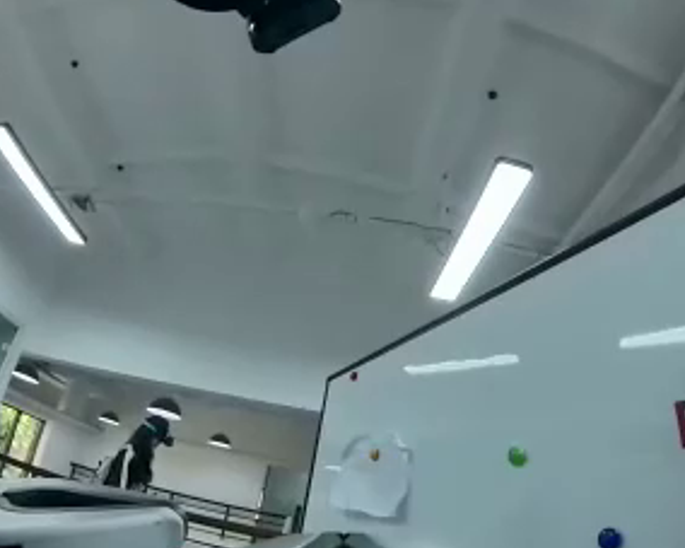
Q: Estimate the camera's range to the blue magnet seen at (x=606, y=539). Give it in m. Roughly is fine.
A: approximately 0.31 m
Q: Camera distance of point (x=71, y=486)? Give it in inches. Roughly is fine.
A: approximately 6 in
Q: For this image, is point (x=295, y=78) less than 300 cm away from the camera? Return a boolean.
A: true
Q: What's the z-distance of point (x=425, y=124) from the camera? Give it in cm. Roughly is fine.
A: approximately 244 cm
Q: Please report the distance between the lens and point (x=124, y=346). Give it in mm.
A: approximately 3519 mm
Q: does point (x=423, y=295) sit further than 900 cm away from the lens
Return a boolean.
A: false
